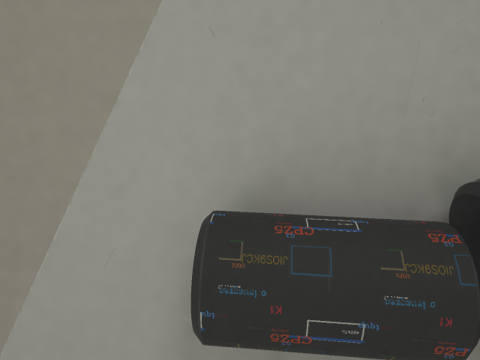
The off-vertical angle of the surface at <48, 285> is 90°.
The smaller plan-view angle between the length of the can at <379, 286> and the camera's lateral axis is 2°.
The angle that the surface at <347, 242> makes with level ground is 49°.
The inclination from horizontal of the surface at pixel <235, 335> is 32°.
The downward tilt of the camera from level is 84°.
